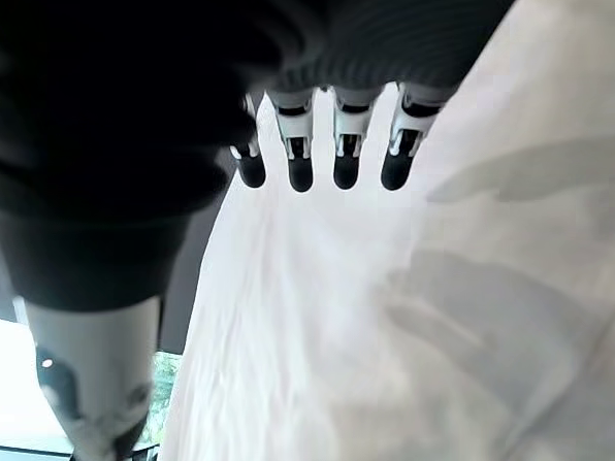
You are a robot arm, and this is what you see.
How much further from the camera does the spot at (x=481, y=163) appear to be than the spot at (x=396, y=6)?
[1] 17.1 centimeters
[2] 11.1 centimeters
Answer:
[2] 11.1 centimeters
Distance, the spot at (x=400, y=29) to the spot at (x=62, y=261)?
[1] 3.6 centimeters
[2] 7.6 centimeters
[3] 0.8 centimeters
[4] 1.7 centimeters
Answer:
[2] 7.6 centimeters
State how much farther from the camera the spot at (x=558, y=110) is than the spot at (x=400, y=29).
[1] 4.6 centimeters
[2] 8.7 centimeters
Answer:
[2] 8.7 centimeters
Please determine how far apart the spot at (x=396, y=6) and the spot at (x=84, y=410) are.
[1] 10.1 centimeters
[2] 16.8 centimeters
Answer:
[1] 10.1 centimeters
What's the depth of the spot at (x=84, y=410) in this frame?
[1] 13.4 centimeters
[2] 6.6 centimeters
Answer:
[2] 6.6 centimeters
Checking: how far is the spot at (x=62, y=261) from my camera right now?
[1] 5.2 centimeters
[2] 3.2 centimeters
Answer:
[1] 5.2 centimeters
